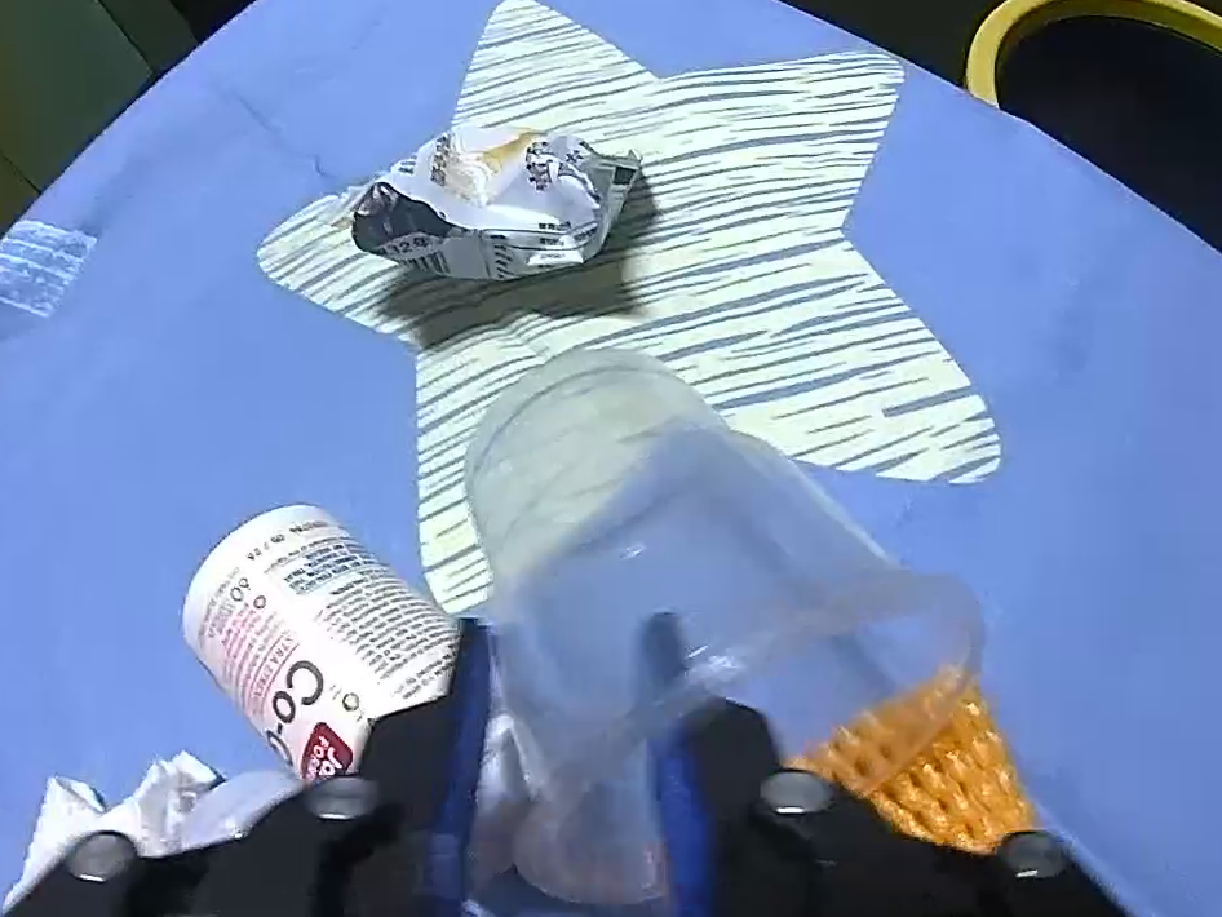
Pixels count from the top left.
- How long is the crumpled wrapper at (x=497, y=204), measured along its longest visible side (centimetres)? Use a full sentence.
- The real-world length of the crumpled wrapper at (x=497, y=204) comes to approximately 7.0 centimeters.
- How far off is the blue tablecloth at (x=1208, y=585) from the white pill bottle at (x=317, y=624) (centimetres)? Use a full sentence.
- The straight-line distance between the white pill bottle at (x=317, y=624) and the blue tablecloth at (x=1208, y=585) is 20.3 centimeters.
